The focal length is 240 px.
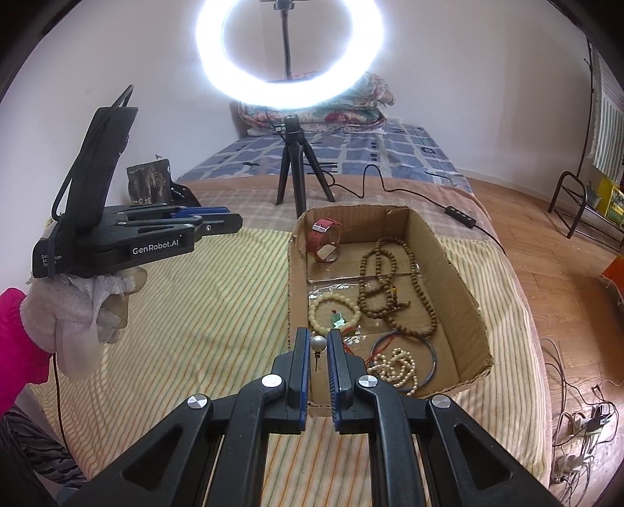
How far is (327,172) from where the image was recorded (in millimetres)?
636

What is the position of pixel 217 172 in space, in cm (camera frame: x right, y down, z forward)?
(-32.1, -33.0, 71.3)

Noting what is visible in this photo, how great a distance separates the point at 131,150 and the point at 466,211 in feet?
3.135

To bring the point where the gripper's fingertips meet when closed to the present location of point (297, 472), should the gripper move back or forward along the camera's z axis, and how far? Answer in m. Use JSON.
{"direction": "forward", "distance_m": 0.029}

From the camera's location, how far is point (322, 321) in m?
0.270

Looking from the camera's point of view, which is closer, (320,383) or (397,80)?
(320,383)

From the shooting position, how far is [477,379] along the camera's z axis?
0.144 m

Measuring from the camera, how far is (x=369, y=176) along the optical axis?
55.9 centimetres

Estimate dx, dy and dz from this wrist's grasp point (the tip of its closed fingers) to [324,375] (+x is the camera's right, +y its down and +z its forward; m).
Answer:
(0.010, 0.067, 0.093)

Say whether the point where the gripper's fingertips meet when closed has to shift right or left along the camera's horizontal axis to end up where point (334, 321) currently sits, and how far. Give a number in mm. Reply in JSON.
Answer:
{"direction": "right", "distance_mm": 22}

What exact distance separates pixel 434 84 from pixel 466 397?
1.678 meters

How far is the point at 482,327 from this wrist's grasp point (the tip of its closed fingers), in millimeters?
163

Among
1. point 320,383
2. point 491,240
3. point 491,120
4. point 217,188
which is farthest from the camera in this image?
point 491,120

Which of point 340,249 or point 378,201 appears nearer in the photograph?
point 340,249

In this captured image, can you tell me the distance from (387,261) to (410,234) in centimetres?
5.7

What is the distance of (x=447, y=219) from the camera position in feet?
1.358

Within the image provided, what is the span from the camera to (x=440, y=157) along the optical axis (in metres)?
0.770

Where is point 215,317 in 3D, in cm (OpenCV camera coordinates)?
(-12.7, 6.0, 28.9)

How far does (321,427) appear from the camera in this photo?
0.189 m

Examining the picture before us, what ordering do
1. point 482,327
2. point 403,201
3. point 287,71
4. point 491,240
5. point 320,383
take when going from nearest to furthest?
point 482,327
point 320,383
point 287,71
point 491,240
point 403,201

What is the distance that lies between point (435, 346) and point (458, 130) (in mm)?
1653

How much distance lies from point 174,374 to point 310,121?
115.9 centimetres

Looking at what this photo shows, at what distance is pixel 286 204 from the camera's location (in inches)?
18.95

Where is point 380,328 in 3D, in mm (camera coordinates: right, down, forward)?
(74, 64, 256)

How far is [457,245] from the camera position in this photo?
346mm

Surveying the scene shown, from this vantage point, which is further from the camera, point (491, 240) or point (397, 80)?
point (397, 80)

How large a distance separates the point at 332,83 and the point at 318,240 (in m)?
0.231
